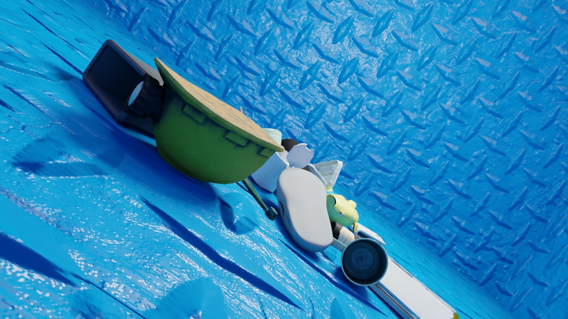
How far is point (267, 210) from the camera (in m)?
0.842
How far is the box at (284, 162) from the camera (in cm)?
98.0
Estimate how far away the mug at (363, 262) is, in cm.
76.6
